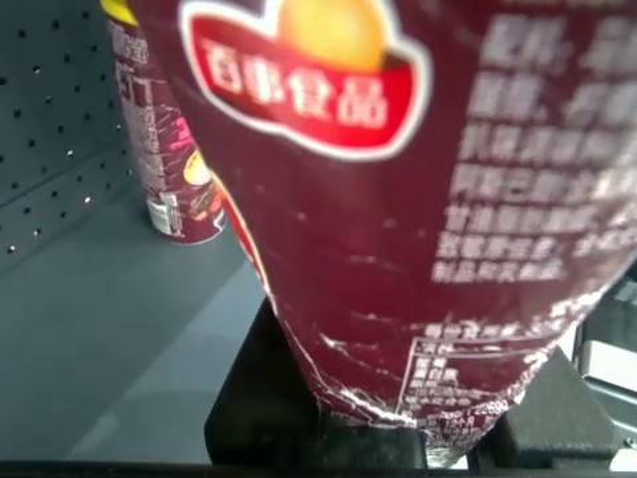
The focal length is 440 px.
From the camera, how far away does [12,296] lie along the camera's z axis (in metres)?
0.327

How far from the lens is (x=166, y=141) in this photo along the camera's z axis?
1.063 ft

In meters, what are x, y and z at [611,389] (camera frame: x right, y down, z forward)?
(0.215, 0.111, 0.302)

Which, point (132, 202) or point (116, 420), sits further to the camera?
point (132, 202)

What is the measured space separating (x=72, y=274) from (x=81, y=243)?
0.033m

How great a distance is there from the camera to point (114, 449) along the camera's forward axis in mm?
264

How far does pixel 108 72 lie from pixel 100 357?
0.210 m

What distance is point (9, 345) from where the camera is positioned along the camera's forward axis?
301mm

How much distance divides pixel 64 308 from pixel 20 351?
1.52 inches

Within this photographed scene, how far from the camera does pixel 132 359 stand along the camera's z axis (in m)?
0.308

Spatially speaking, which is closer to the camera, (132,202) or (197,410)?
(197,410)

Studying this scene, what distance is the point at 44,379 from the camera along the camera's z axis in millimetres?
289

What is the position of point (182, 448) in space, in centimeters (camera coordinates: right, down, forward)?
(-8.2, 12.7, 26.9)

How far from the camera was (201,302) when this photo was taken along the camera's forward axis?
0.351 meters

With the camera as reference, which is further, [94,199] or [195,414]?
[94,199]

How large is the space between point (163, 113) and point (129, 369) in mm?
176

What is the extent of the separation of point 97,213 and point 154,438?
20.7cm

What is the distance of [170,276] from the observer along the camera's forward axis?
364 mm

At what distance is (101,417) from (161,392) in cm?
3.6

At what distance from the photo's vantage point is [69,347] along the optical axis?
0.307m

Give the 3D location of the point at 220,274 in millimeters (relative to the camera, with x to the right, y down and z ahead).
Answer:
(-81, 30, 374)
